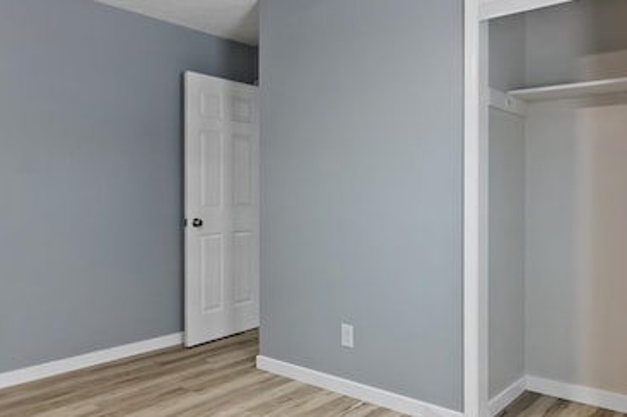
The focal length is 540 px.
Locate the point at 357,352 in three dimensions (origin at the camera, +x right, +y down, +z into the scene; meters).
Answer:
(0.27, 0.85, 3.15)

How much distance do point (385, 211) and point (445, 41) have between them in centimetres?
94

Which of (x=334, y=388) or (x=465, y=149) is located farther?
(x=334, y=388)

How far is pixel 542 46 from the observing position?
3175 mm

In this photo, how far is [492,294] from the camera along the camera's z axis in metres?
2.85

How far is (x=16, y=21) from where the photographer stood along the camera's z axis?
11.8ft

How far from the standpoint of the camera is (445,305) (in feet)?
9.06

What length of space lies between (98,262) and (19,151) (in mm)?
884

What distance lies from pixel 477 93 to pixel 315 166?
1145 millimetres

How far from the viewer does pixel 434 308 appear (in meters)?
2.80

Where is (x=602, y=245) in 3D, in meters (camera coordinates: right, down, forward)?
(1.63, 0.21, 2.94)

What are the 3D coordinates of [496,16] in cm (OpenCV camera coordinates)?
(88, -92, 261)

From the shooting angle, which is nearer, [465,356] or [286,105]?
[465,356]

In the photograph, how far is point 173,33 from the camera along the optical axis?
173 inches

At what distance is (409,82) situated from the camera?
293 centimetres

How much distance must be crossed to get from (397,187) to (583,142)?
109 centimetres

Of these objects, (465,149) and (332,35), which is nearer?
(465,149)

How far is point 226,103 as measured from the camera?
15.1 feet

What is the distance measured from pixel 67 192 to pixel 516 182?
115 inches

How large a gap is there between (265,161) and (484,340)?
188 centimetres

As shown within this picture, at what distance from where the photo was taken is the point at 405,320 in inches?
115
